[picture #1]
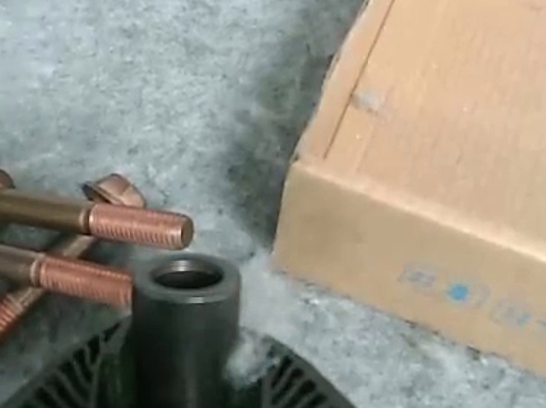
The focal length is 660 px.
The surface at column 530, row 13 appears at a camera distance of 9.9 inches.
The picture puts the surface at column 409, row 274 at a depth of 6.3 inches.
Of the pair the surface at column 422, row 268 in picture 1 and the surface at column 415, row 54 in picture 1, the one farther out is the surface at column 415, row 54 in picture 1.
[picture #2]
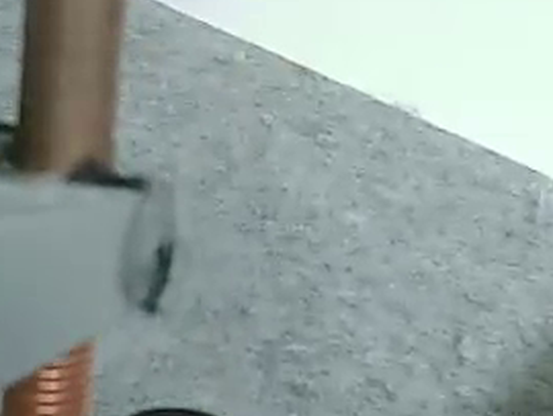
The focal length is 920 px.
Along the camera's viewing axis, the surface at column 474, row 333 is 13.8 inches out.
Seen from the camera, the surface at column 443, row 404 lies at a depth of 12.3 inches.
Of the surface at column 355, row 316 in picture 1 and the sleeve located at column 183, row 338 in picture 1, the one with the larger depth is the surface at column 355, row 316 in picture 1.
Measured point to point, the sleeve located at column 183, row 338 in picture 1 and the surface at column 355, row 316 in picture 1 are 3.2 inches apart.
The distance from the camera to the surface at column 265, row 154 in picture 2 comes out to 17.0 inches.
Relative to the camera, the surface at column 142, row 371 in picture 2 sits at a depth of 11.5 inches.
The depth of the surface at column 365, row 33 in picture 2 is 19.8 inches.
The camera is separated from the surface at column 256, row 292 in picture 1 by 7.2 inches.
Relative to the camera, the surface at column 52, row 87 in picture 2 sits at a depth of 3.4 inches.
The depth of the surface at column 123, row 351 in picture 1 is 4.5 inches.
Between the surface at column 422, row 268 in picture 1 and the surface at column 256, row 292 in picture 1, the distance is 1.9 inches.
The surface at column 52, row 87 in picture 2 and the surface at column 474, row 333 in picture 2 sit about 11.3 inches from each other.
